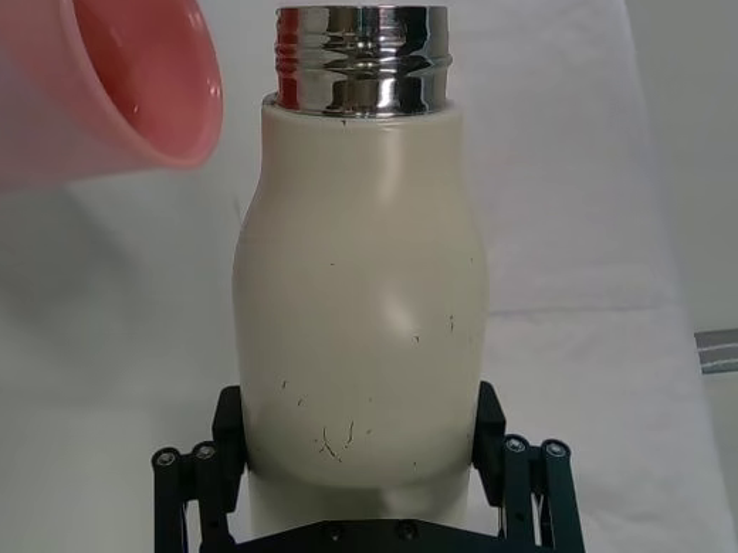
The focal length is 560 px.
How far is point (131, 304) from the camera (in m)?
0.246
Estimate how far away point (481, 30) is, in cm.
52.7
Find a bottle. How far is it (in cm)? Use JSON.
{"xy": [361, 282], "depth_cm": 12.5}
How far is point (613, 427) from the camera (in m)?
0.503
